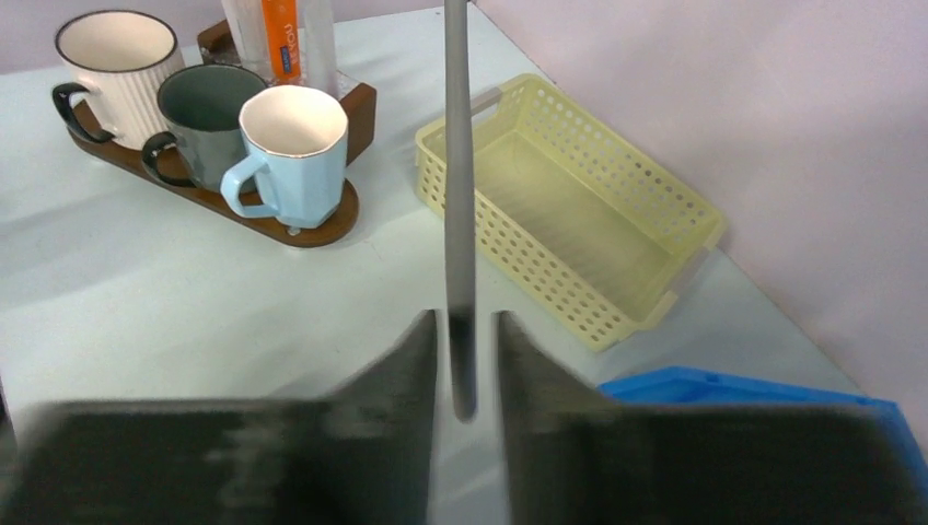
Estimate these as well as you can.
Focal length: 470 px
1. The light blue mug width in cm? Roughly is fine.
8cm
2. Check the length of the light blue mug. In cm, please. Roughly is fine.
12cm
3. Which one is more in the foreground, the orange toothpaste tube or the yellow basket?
the orange toothpaste tube
